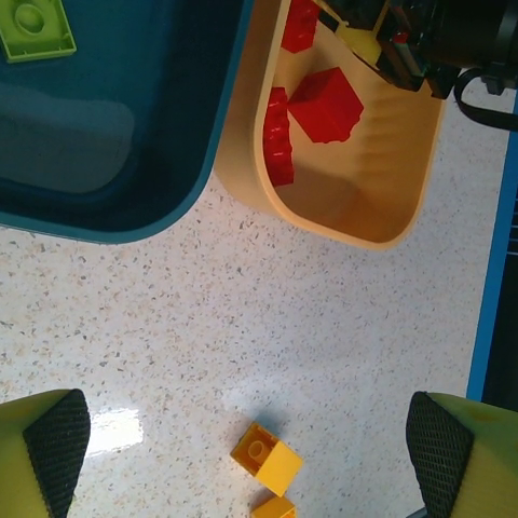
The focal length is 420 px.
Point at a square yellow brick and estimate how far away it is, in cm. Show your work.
Location: (261, 453)
Edges: (241, 439), (292, 479)
Span in the image = sqrt((292 - 241)^2 + (479 - 439)^2) = 65 px
Actual span: about 4.8 cm
Depth = focal length * actual span / span in the image = 420 * 4.8 / 65 = 31.0 cm
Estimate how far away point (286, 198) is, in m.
0.313
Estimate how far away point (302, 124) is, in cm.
30.5
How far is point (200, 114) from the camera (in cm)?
21.1
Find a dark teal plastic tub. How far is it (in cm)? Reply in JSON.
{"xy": [89, 146], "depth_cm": 22.7}
